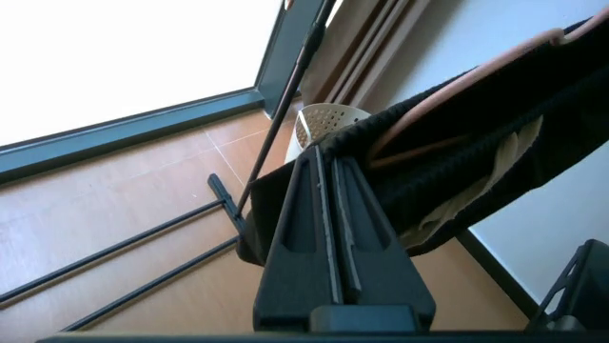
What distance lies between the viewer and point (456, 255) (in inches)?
57.76

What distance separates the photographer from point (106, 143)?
3.560 ft

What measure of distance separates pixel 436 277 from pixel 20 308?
1.433 metres

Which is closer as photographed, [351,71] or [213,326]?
[213,326]

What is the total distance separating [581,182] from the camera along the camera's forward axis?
1.087 meters

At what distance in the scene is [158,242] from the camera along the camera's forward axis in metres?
1.011

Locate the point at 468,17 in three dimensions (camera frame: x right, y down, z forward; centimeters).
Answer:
(60.7, -56.2, 111.4)

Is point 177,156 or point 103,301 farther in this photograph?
point 177,156

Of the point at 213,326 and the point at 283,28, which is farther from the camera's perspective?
the point at 283,28

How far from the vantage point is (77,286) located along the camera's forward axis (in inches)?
33.90

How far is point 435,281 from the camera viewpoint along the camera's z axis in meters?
1.335

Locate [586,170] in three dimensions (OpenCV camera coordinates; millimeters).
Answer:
(999, -6, 1070)

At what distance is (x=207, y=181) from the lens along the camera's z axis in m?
1.206

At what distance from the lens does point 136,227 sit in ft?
3.317

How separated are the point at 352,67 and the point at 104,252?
116.1 cm

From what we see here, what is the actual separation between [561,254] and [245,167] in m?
1.309

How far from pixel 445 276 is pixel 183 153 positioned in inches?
49.11

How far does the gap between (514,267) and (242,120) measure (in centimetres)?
138.9

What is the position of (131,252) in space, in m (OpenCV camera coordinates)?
(-0.536, 0.252, 0.964)

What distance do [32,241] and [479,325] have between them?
64.82 inches

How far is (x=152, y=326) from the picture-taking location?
2.874 ft
